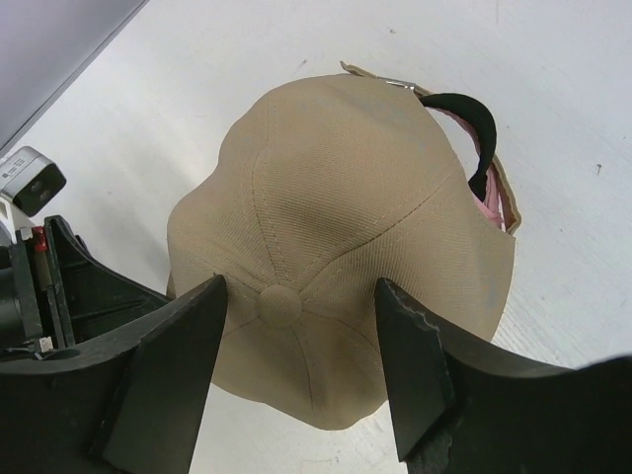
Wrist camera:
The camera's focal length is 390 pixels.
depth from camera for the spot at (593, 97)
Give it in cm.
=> It's 36.2 cm away.
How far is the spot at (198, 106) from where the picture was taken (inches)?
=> Its depth is about 18.0 in.
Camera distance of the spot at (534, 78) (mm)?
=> Its depth is about 375 mm.
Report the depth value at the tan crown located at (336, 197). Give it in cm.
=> Depth: 13.4 cm.
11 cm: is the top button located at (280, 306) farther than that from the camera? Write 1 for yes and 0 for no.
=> 1
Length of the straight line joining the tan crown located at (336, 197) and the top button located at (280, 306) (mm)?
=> Close to 44 mm.
